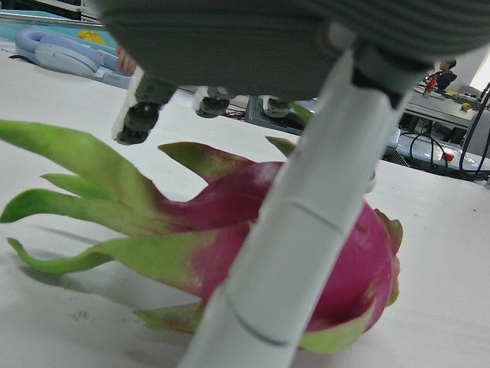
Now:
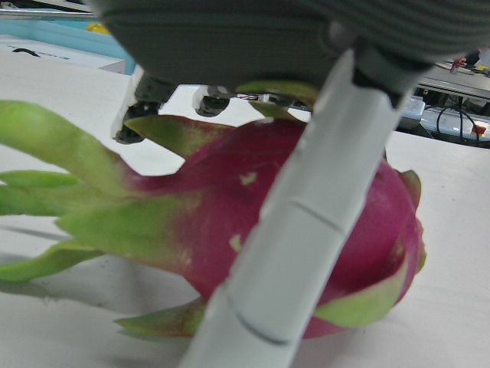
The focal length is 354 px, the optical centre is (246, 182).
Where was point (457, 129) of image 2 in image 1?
[428, 156]
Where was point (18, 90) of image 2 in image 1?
[20, 101]
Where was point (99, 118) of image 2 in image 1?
[102, 134]
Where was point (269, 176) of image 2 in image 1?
hidden
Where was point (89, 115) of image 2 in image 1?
[92, 131]
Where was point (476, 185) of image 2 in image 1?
[445, 214]
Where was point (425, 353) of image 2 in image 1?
out of view
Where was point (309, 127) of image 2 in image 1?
on the gripper
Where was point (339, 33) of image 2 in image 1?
on the gripper
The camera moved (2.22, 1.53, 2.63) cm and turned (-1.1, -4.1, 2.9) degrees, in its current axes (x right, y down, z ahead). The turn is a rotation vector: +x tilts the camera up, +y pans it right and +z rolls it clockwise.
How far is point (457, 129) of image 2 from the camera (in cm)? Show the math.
Match in image 1: (428, 156)
Lens distortion: small
Corrected for the turn = (428, 156) rotated by (1.1, 4.1, -2.9) degrees = (460, 138)
Disparity in y = 138 - 129 = 9 px, too small to triangulate
Depth ≈ 85.8 cm
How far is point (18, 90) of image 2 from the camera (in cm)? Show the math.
Match in image 1: (20, 101)
Lens distortion: small
Corrected for the turn = (20, 101) rotated by (1.1, 4.1, -2.9) degrees = (50, 108)
Disparity in x = 50 - 18 = 32 px
Pixels from centre = 50 - 246 = -196 px
Depth = (focal length * move right - pixels from centre * move ahead) / disparity = (354 * 2.22 - (-196) * 2.63) / 32 = (785.88 - (-515.48)) / 32 = 1301.36 / 32 = 40.7 cm
